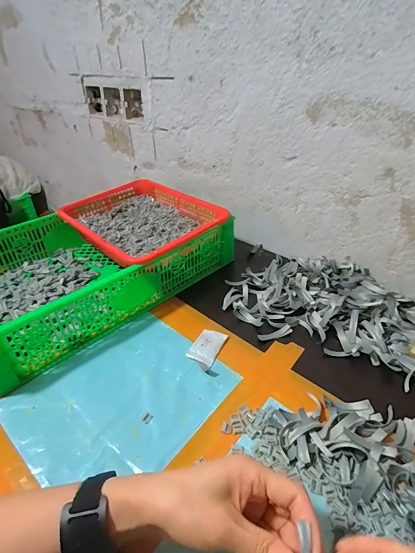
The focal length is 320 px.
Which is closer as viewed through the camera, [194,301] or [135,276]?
[135,276]

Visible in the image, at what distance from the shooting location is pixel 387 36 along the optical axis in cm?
41.9

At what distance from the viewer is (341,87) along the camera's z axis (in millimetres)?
479

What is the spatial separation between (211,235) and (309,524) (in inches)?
17.81

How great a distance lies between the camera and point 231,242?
2.141ft

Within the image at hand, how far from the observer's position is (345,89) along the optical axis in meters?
0.477

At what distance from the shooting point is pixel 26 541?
0.807 feet

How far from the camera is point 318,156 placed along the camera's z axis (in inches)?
21.63

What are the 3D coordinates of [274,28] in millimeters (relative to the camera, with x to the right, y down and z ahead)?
(106, -390, 499)

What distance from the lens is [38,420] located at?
0.388 meters

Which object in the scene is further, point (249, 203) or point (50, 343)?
point (249, 203)

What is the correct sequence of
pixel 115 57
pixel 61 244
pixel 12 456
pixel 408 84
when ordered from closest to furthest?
pixel 12 456, pixel 408 84, pixel 61 244, pixel 115 57

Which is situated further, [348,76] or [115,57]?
[115,57]

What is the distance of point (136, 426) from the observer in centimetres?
38.0

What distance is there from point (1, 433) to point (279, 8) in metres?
0.697

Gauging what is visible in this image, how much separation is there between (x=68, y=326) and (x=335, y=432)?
383mm

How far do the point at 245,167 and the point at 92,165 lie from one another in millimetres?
711

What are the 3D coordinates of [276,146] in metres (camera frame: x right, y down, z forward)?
(0.128, -0.240, 0.590)

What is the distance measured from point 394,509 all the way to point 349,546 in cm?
13.0

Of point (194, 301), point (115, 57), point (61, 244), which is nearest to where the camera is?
point (194, 301)

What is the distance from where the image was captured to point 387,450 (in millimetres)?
341

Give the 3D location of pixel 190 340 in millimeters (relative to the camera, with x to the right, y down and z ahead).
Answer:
(-27, 99, 499)

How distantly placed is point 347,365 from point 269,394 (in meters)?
0.129
